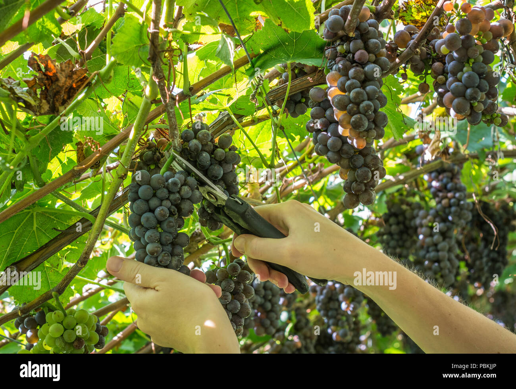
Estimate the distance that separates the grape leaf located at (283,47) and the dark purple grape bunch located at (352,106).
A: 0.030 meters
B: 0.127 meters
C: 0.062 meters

B

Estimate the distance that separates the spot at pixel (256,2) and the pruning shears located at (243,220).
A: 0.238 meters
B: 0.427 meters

A

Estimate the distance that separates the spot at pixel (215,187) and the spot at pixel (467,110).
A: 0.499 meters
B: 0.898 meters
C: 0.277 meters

C

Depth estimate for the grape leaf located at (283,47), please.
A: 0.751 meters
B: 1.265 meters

A

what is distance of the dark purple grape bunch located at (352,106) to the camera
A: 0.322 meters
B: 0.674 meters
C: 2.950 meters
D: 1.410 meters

B

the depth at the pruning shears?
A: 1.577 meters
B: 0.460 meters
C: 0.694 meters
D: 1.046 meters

C

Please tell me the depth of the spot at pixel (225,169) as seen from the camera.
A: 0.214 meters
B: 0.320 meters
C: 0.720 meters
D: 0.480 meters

C

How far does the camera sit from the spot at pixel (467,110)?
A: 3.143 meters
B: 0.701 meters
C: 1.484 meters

B

